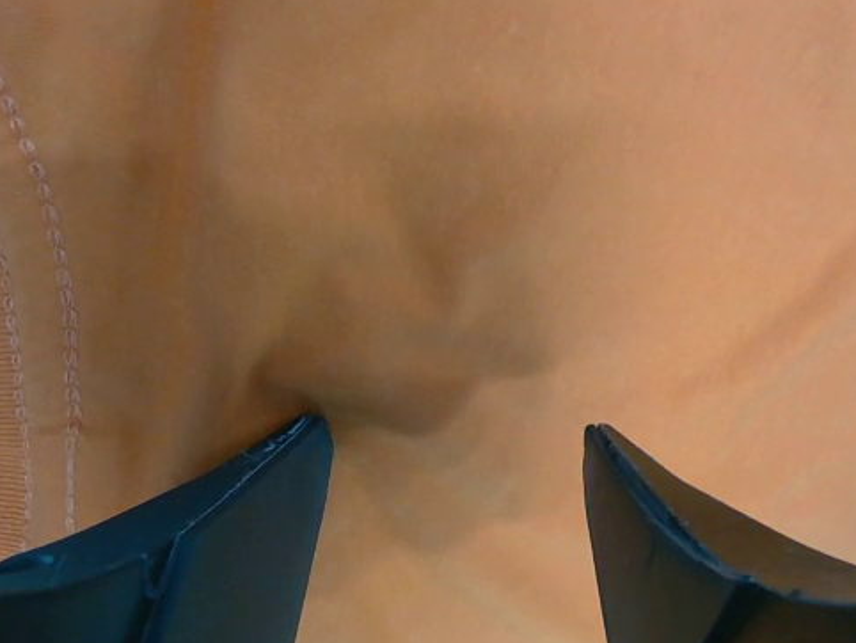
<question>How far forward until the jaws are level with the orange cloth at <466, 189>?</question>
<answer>3.3 centimetres</answer>
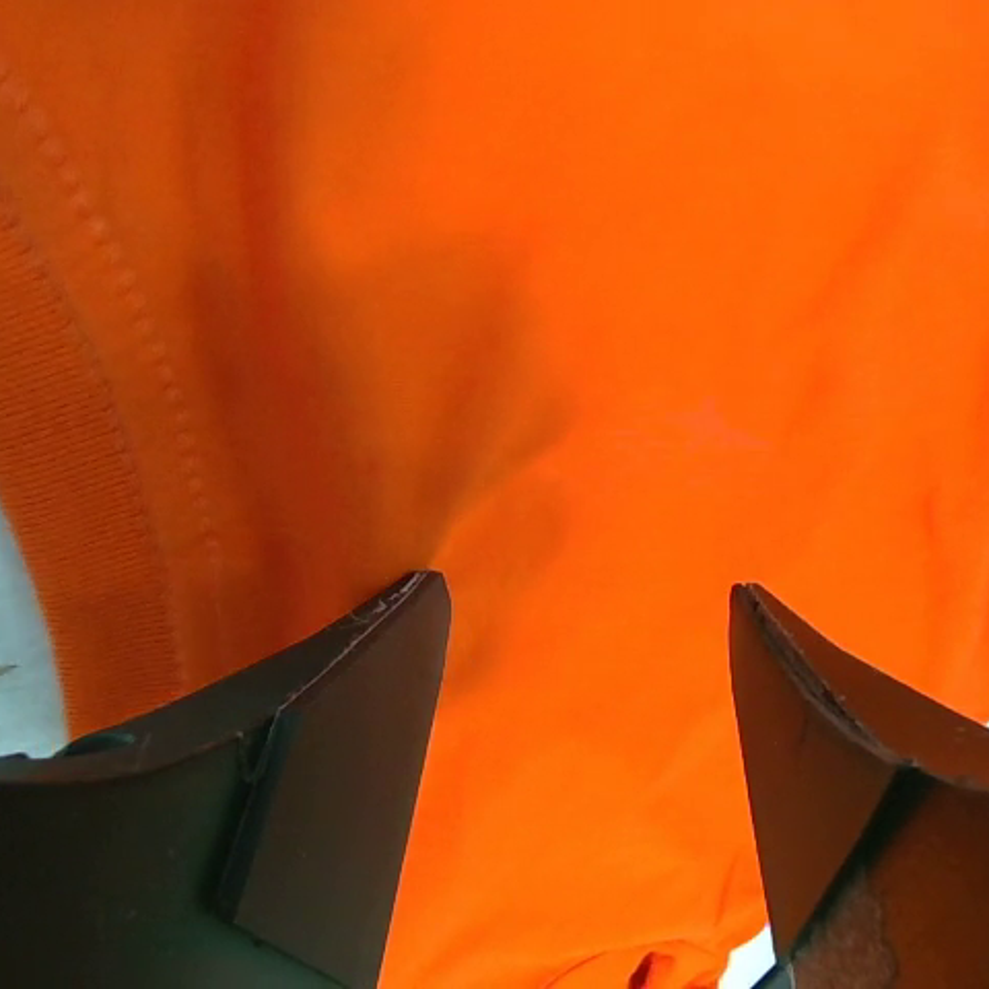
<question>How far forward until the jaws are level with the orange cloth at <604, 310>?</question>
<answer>5.5 centimetres</answer>
